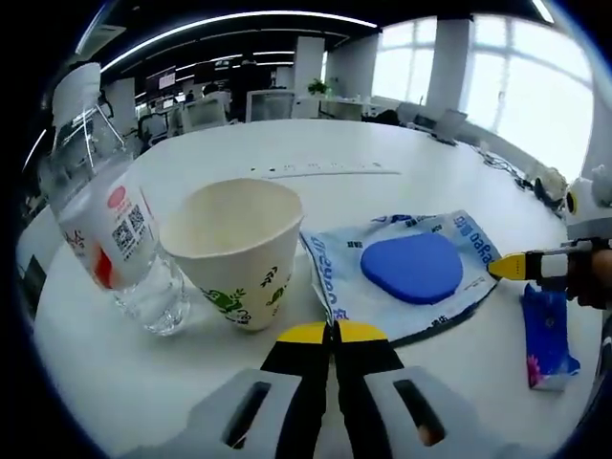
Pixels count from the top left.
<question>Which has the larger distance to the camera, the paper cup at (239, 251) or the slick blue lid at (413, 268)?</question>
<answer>the slick blue lid</answer>
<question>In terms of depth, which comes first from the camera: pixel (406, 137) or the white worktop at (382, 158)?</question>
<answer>the white worktop at (382, 158)</answer>
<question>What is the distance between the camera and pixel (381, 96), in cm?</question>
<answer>approximately 323 cm</answer>
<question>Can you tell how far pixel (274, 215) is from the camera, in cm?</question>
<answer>approximately 11 cm</answer>
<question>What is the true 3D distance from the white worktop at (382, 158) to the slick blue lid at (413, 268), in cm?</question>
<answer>approximately 33 cm</answer>
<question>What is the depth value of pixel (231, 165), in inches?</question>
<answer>approximately 13 in</answer>
